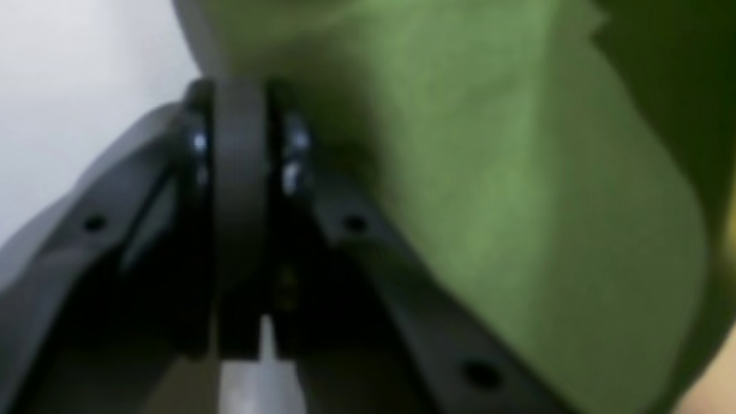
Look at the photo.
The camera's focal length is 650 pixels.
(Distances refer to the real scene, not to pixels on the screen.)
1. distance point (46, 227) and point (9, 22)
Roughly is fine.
~3 centimetres
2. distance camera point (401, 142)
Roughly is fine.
~12 centimetres
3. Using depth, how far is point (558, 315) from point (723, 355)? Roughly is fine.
~7 centimetres
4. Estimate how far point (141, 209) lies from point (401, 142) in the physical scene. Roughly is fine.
~5 centimetres
